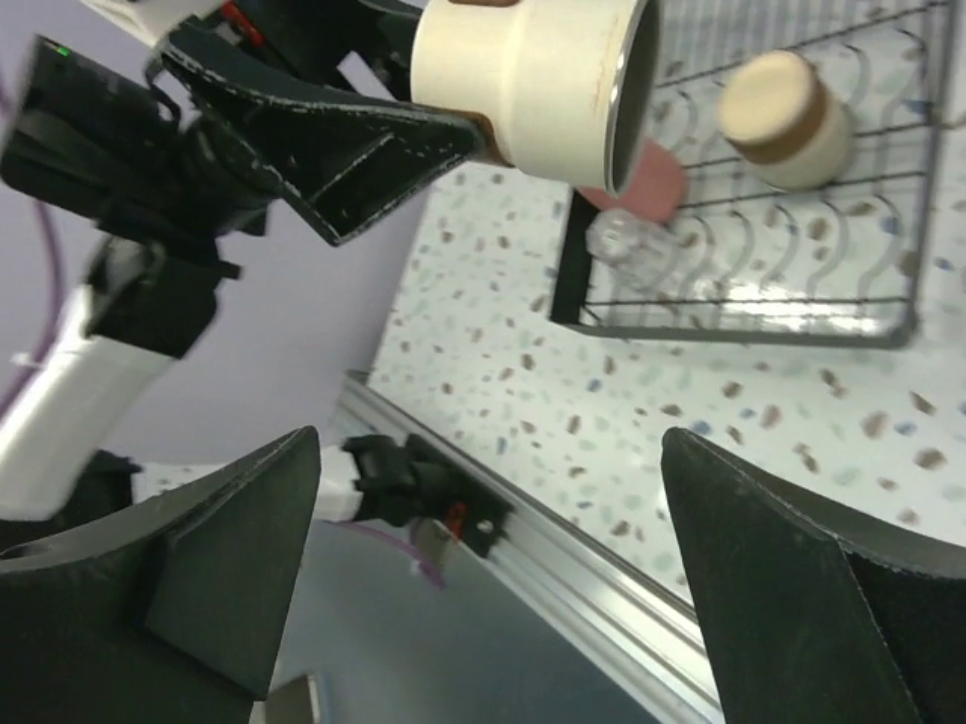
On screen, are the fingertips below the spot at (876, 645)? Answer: No
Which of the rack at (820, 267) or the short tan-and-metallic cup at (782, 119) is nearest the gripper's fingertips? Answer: The short tan-and-metallic cup
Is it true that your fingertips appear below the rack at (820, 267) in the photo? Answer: Yes
